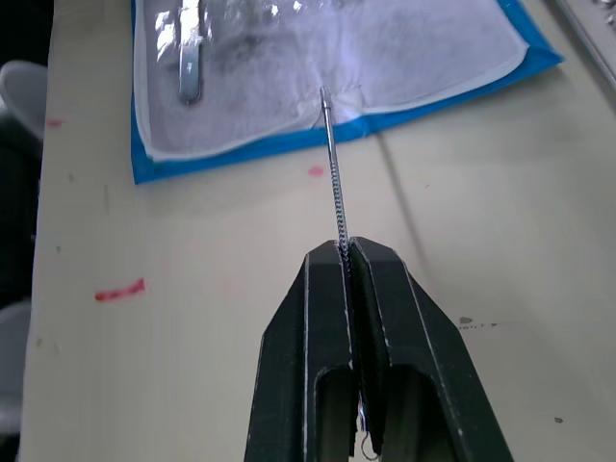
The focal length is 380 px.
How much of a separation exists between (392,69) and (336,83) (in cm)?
2.5

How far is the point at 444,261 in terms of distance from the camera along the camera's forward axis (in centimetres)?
14.0

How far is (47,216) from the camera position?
160mm

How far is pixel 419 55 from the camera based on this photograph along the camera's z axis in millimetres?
166

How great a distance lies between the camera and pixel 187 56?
17.7 cm

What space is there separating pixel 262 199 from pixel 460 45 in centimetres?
11.3

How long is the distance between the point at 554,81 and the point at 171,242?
0.177m

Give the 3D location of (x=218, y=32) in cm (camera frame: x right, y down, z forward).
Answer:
(-4.3, -9.5, 18.1)

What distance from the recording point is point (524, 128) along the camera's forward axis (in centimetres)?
15.3

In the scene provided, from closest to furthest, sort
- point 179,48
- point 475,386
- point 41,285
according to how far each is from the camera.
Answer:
point 475,386, point 41,285, point 179,48

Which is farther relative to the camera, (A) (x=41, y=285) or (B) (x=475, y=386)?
(A) (x=41, y=285)

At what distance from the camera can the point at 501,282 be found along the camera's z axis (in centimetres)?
13.5

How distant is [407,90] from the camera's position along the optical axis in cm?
16.0

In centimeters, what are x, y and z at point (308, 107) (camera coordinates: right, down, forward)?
(0.1, -5.2, 16.2)

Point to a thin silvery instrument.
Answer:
(335, 171)

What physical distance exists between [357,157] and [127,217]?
9.9 centimetres

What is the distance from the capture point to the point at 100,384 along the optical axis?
0.440 ft
